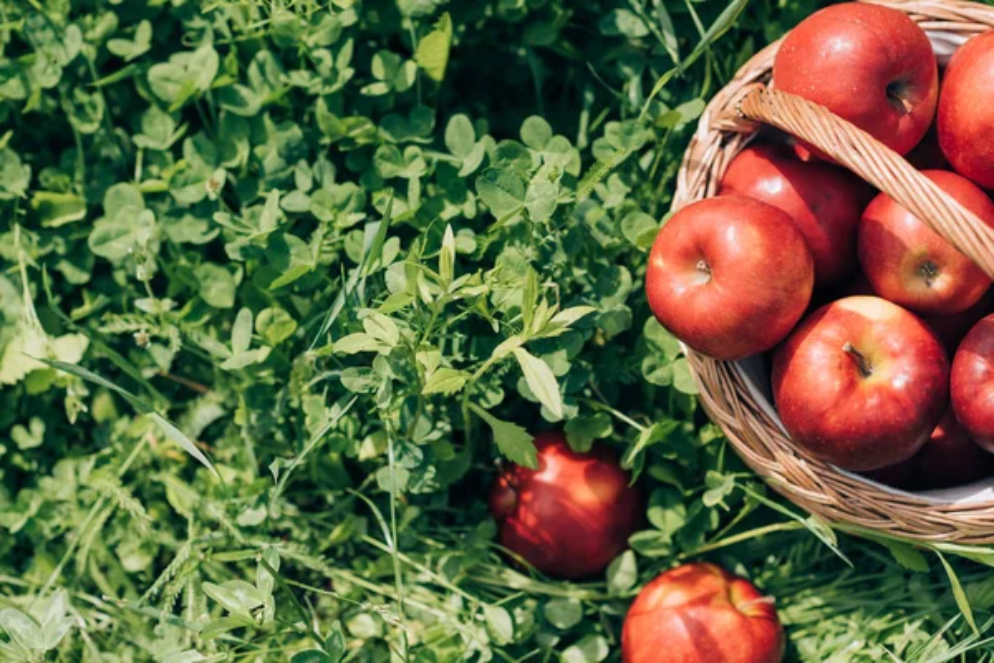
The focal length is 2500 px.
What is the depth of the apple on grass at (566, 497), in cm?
120.9
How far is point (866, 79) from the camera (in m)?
1.116
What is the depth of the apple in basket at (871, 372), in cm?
110.1
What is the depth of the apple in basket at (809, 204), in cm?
114.0
